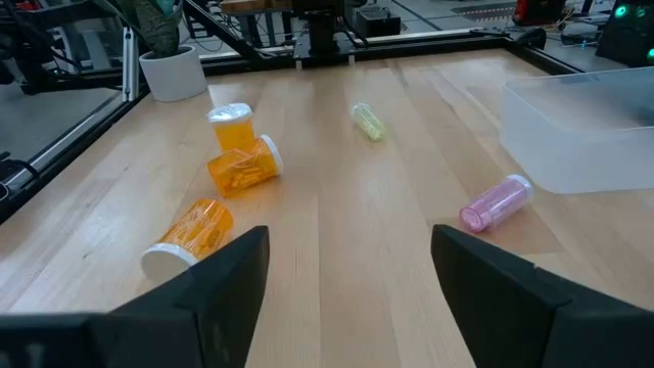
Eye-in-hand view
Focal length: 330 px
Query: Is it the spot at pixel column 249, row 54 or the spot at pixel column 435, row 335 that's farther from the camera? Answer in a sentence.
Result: Of the spot at pixel column 249, row 54 and the spot at pixel column 435, row 335, the more remote from the camera is the spot at pixel column 249, row 54.
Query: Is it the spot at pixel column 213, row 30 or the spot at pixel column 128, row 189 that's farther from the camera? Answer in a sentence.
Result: Of the spot at pixel column 213, row 30 and the spot at pixel column 128, row 189, the more remote from the camera is the spot at pixel column 213, row 30.
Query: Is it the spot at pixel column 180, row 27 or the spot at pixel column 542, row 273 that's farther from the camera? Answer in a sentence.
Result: Of the spot at pixel column 180, row 27 and the spot at pixel column 542, row 273, the more remote from the camera is the spot at pixel column 180, row 27.
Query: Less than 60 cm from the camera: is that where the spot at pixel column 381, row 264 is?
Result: yes
